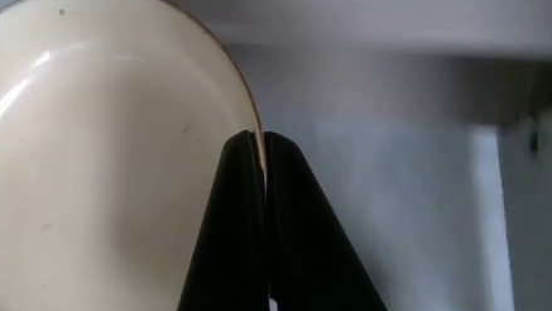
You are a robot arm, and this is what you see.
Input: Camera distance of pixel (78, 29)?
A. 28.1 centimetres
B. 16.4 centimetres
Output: B.
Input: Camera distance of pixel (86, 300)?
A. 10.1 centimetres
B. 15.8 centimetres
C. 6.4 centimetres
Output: B.
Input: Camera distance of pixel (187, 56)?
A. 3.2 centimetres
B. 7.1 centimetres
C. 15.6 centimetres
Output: C.
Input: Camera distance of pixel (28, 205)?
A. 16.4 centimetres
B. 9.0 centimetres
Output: A.
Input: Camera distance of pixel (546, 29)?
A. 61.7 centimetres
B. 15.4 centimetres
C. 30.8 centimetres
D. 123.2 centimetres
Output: C.
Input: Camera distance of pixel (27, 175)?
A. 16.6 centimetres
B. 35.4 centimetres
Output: A.
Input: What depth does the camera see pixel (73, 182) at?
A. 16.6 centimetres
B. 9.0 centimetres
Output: A.
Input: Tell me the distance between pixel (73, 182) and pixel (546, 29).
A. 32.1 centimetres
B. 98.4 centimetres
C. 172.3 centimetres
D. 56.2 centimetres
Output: A.
